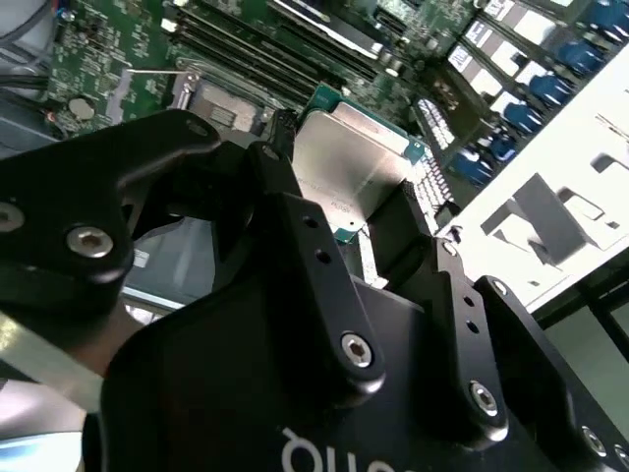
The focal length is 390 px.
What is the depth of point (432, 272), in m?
0.112
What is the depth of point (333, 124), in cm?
13.3
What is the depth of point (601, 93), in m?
0.191
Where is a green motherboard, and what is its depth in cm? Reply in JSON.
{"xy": [110, 38], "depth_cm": 30.9}
